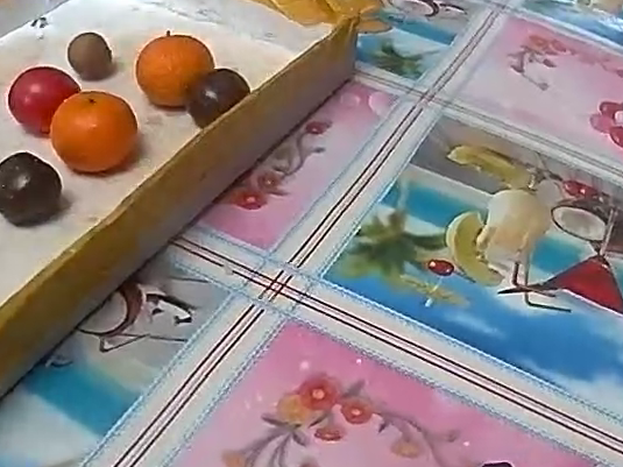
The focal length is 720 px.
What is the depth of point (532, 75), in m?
0.359
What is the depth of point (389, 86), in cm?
33.9
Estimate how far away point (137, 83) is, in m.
0.337
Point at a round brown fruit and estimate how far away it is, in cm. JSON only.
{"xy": [27, 191], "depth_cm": 25.5}
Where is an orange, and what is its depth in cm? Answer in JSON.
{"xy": [91, 128], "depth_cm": 27.3}
